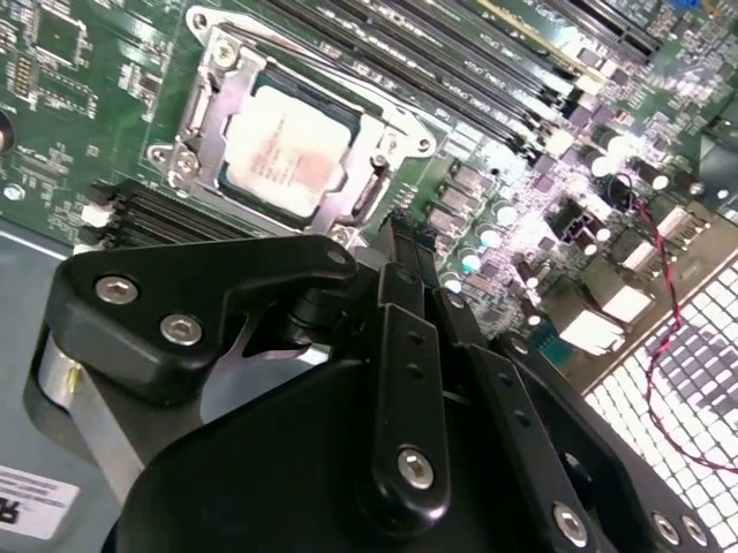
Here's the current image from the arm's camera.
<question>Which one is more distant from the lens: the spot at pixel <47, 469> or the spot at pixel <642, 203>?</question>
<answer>the spot at pixel <642, 203></answer>
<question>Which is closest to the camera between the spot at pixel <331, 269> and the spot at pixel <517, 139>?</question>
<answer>the spot at pixel <331, 269></answer>
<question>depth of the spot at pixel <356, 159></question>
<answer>7.2 in</answer>
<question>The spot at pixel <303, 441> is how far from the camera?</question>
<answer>2.6 in</answer>
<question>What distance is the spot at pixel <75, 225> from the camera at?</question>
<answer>8.1 in</answer>
